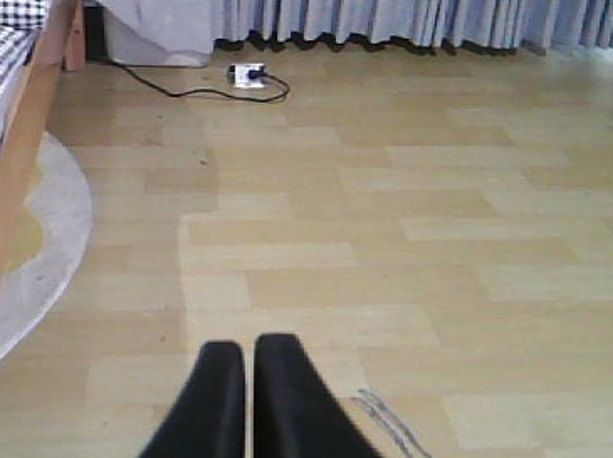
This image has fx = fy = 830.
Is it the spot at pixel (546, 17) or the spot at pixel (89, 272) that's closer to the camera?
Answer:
spot at pixel (89, 272)
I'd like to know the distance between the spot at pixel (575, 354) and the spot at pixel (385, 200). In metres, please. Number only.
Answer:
0.60
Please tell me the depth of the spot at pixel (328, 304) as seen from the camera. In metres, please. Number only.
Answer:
1.67
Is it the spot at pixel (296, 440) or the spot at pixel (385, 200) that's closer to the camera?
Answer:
spot at pixel (296, 440)
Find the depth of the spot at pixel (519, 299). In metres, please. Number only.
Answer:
1.75
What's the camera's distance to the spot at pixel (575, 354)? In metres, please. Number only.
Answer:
1.62
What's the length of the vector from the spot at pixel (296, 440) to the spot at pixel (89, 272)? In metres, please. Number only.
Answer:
1.64
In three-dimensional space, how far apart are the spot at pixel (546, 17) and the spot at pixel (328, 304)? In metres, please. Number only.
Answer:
1.72
